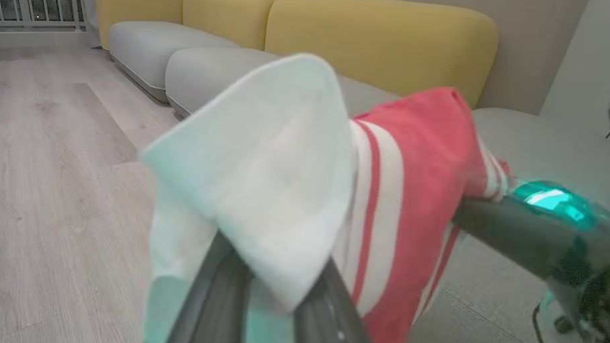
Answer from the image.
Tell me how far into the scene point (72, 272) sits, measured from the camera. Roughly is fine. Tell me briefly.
Estimated at 0.7 m.
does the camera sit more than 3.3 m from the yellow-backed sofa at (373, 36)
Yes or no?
no
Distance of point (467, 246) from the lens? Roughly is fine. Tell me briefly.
Somewhere near 0.5 m.
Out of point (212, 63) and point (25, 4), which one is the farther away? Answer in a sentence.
Point (25, 4) is further.
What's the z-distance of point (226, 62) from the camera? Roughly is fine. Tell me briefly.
Somewhere near 1.3 m.
